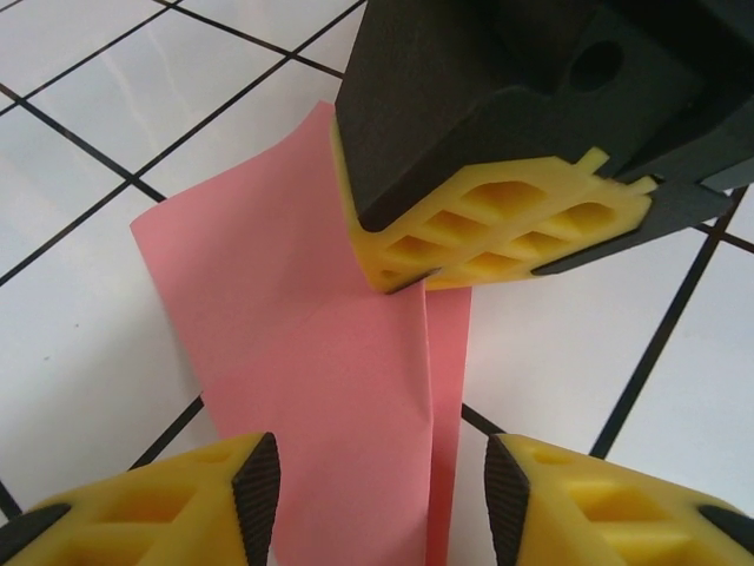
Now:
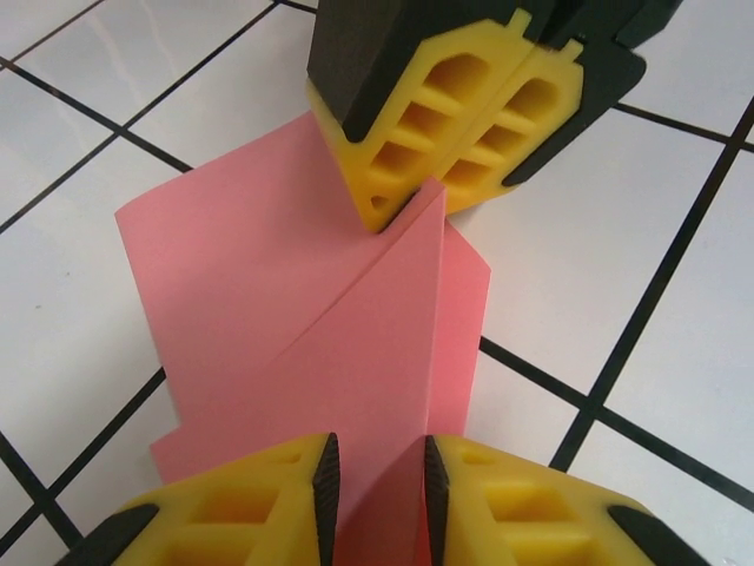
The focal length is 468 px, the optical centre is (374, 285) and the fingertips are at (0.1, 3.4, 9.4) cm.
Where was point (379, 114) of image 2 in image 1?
[402, 216]
